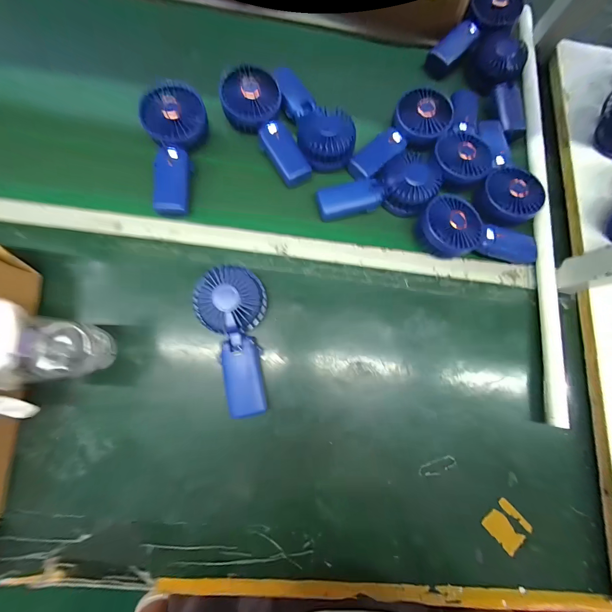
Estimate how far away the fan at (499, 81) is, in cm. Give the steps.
Endpoints: (509, 32), (506, 135)
Real size ~ 17.4 cm
Size in the image = sqrt((509 - 506)**2 + (135 - 32)**2) = 103 px
Focal length ~ 260 px
Distance from the camera = focal length * real size / size in the image = 260 * 17.4 / 103 = 43.9 cm
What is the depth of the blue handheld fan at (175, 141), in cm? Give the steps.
Endpoints: (166, 82), (187, 214)
Real size ~ 18.8 cm
Size in the image = sqrt((187 - 166)**2 + (214 - 82)**2) = 134 px
Distance from the camera = focal length * real size / size in the image = 260 * 18.8 / 134 = 36.5 cm
